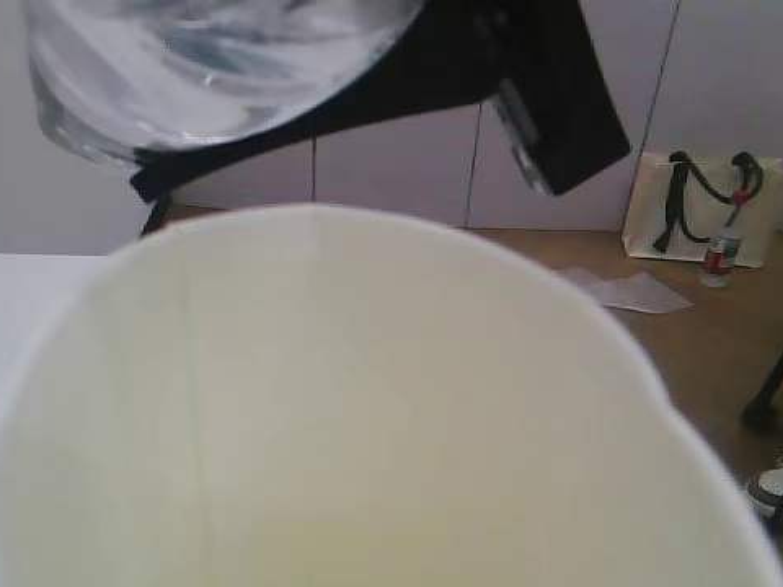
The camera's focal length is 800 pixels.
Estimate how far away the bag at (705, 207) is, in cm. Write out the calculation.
Real span ≈ 23.7 cm
Edge pixels: (701, 259), (709, 158)
Span in pixels = √((709 − 701)² + (259 − 158)²) = 101 px
Distance from the camera = focal length × real span / span in pixels = 800 × 23.7 / 101 = 187.7 cm
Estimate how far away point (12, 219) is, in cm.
112.8
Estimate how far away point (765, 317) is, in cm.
177.9
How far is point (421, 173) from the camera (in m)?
2.021
